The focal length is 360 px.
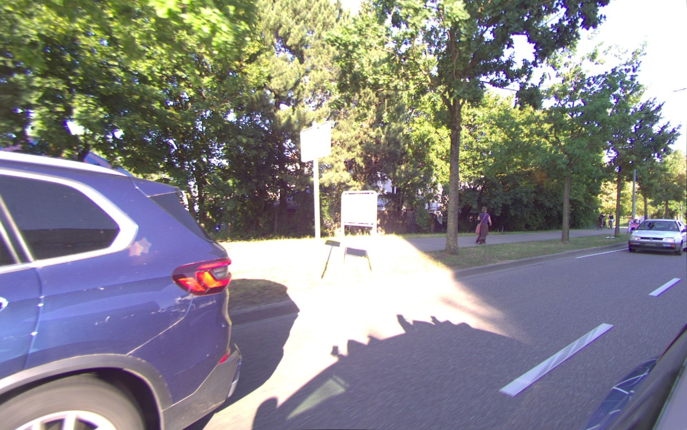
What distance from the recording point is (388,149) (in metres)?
20.0

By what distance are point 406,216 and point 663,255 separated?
16586 millimetres

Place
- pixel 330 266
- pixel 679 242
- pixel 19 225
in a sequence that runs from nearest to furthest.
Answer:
pixel 19 225
pixel 330 266
pixel 679 242

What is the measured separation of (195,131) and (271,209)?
23.5 feet

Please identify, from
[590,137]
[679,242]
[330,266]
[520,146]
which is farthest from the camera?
[520,146]

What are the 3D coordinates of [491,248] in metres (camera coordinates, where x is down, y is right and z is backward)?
(1.34, 5.71, -13.27)

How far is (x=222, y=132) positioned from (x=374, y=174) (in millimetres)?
15957

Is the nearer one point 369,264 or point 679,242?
point 369,264

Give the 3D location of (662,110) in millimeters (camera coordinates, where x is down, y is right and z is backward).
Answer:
(-5885, 19724, -21653)

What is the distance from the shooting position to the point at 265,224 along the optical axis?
20.0 meters

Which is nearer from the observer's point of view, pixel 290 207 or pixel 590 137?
pixel 590 137

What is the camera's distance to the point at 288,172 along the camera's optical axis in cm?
1977

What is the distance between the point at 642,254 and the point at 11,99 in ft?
68.9

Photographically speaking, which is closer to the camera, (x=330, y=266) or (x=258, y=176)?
(x=330, y=266)

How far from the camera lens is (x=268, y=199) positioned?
2108 cm

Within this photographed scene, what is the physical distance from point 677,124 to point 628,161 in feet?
9.49

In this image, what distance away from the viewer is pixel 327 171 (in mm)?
19116

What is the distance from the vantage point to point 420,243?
1401cm

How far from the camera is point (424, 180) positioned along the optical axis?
77.7 ft

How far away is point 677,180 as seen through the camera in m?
37.4

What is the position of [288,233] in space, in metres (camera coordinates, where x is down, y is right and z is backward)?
(1.29, -3.03, -21.29)

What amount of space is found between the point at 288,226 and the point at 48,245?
64.3 feet

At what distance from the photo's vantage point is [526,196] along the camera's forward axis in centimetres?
2495
